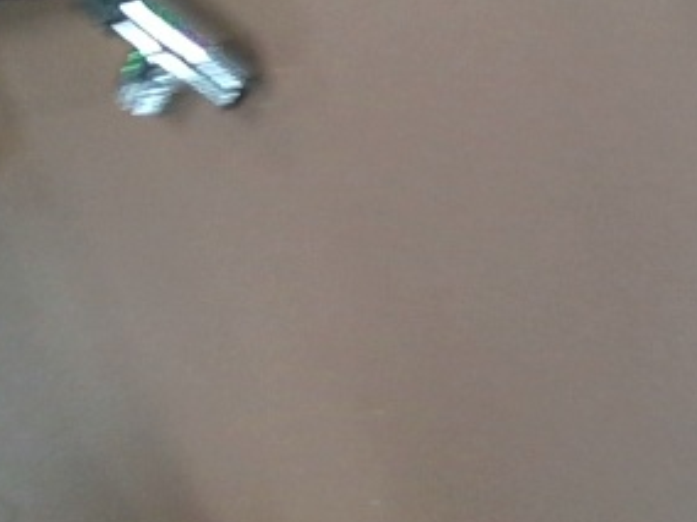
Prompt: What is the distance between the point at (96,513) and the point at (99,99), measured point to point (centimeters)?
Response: About 19.6 cm

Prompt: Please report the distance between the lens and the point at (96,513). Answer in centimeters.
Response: About 44.8 cm

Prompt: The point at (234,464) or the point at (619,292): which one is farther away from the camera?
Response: The point at (234,464)

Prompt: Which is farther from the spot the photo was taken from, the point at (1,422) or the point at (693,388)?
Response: The point at (1,422)

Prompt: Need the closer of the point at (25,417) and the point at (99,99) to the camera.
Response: The point at (99,99)

